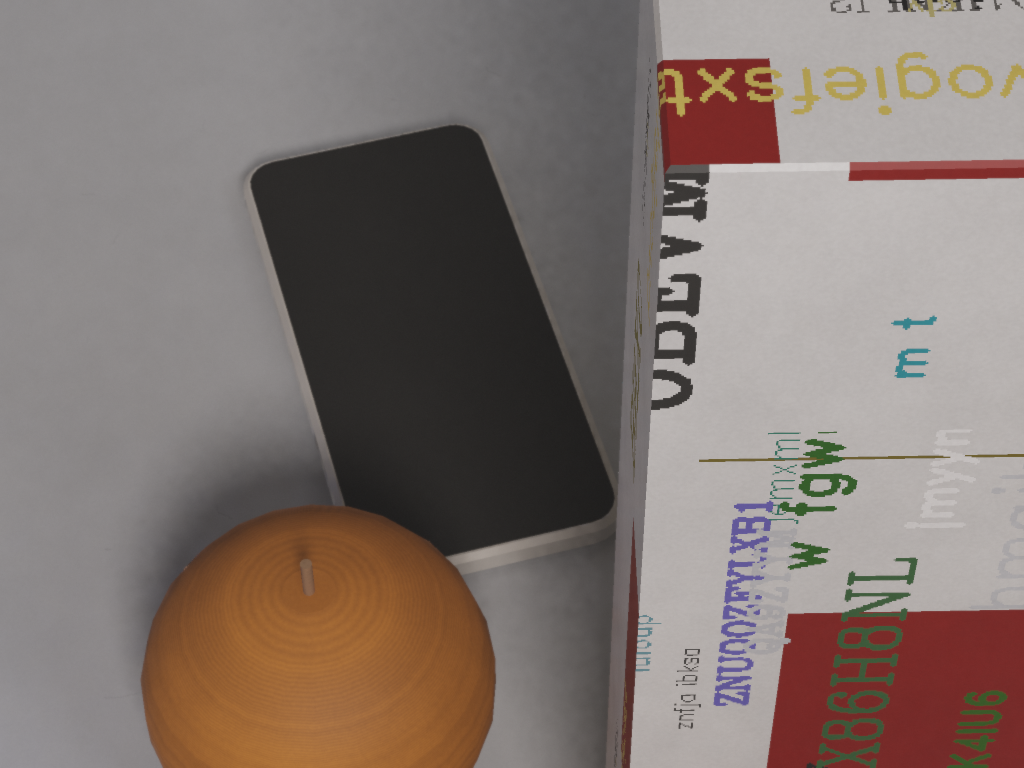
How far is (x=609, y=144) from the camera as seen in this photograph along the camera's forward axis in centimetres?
74.5

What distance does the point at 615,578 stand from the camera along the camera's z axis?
21.37 inches

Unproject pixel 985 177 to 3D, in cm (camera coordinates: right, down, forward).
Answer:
(6.5, -2.8, 36.8)

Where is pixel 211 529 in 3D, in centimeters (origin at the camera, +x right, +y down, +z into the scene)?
(-7.5, 3.6, 66.6)

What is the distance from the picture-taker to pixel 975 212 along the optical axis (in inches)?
14.73

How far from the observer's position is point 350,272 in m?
0.71

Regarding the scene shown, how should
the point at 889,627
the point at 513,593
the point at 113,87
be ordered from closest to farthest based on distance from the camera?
the point at 889,627 → the point at 513,593 → the point at 113,87

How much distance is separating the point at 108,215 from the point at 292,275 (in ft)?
0.20

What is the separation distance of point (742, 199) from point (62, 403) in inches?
13.90

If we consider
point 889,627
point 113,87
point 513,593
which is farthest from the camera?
point 113,87

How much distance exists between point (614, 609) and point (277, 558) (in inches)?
2.99

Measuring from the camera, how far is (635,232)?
445 millimetres

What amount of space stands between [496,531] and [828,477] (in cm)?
23.9

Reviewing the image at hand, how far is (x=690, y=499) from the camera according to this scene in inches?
16.83

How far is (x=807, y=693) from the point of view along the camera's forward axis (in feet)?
1.56

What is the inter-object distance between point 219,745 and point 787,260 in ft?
0.75

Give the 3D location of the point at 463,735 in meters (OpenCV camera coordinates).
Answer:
(-0.010, 0.076, 0.576)

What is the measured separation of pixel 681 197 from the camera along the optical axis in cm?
37.0

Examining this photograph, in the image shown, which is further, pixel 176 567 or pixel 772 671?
pixel 176 567

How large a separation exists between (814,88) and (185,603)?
247 mm

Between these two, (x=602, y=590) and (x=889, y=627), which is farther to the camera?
(x=602, y=590)

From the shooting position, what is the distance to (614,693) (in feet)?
1.83
